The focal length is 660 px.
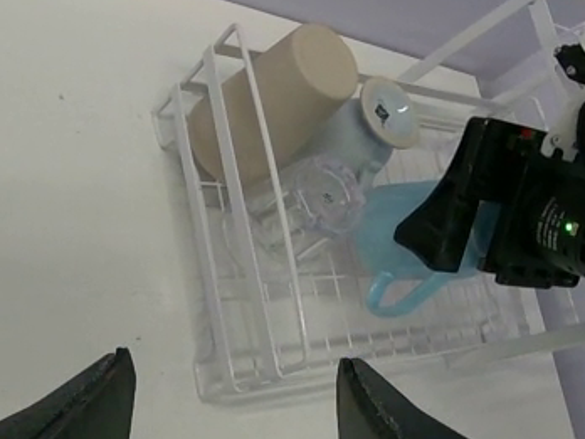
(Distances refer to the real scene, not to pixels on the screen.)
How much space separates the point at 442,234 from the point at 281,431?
22.9 cm

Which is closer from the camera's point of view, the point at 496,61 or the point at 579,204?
the point at 579,204

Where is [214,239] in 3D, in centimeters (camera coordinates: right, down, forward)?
(-6.9, 1.8, 57.6)

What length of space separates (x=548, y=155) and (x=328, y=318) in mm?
275

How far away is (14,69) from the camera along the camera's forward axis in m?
0.518

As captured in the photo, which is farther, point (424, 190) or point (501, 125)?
point (424, 190)

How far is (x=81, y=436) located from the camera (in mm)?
104

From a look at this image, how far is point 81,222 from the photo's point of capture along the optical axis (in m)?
0.504

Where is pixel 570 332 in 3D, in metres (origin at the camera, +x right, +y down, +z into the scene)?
(0.225, 0.092, 0.536)

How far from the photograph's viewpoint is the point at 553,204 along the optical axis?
1.325ft

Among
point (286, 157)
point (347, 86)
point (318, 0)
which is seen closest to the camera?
point (347, 86)

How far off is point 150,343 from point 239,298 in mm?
98

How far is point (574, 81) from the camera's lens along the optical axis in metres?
0.435

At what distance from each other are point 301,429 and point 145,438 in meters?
0.149

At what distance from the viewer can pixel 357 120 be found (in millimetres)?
549

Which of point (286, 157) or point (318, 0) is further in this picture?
point (318, 0)

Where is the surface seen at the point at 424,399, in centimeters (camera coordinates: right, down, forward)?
(13.5, 18.5, 66.7)

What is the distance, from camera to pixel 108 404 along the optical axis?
0.121 m

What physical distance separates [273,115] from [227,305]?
0.562ft

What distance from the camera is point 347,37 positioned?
0.805 meters

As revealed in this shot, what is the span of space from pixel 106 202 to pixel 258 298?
156 mm

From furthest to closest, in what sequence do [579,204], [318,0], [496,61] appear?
[496,61], [318,0], [579,204]

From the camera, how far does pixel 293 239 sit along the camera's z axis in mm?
486
